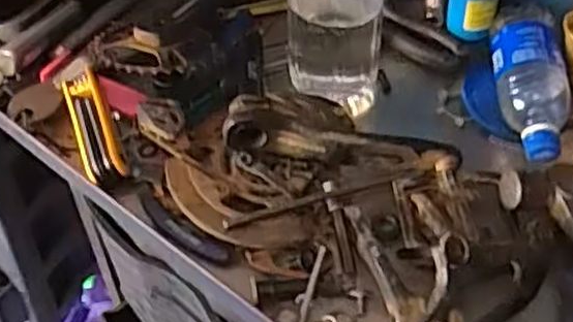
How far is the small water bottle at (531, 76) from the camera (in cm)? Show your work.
Edge pixels: (516, 10), (547, 164)
Physical span ≈ 14.9 cm
Apparent span = √((547 − 516)² + (164 − 10)²) = 157 px
Focal length ≈ 740 px
Depth = focal length × physical span / apparent span = 740 × 14.9 / 157 = 70.2 cm
